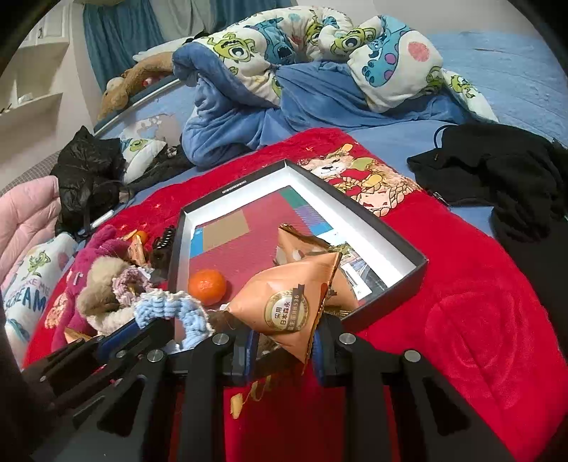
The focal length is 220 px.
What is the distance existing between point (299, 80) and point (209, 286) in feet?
2.545

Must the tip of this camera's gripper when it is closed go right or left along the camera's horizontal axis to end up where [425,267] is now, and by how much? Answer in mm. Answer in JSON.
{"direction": "right", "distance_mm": 102}

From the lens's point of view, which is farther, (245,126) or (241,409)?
(245,126)

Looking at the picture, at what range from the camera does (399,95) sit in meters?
0.524

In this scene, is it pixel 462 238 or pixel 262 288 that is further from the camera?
pixel 462 238

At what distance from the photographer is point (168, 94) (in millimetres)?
904

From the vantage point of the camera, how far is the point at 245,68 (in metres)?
0.554

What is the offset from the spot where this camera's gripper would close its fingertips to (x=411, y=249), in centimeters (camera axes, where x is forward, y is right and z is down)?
(1.8, 9.8, -3.0)

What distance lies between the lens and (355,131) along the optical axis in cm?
58.6

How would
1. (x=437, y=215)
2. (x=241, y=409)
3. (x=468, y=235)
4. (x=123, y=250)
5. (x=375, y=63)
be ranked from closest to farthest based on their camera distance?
(x=241, y=409)
(x=468, y=235)
(x=437, y=215)
(x=123, y=250)
(x=375, y=63)

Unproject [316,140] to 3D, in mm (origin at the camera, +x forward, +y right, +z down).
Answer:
(532, 88, -266)

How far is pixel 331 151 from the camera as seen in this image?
449 mm

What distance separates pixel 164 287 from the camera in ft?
0.868

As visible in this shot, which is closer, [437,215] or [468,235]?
[468,235]

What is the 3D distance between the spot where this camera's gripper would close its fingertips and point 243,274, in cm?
11.2

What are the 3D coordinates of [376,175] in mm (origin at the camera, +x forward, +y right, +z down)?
(304, 142, -101)

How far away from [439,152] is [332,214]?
10.83 inches

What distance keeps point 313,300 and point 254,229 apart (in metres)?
0.216

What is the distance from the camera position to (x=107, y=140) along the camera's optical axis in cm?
89.3

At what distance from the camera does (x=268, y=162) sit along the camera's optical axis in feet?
1.700

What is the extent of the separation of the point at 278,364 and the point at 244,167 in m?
0.515

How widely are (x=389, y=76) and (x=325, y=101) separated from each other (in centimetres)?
24.5

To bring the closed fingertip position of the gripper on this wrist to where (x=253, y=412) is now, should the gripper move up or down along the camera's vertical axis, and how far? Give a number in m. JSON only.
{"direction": "down", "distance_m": 0.083}

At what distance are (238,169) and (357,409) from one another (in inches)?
22.80

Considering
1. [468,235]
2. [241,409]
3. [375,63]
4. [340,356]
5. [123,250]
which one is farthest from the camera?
[375,63]

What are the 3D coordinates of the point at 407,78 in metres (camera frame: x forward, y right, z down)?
(0.464, 0.394, -0.515)

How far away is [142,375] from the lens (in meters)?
0.053
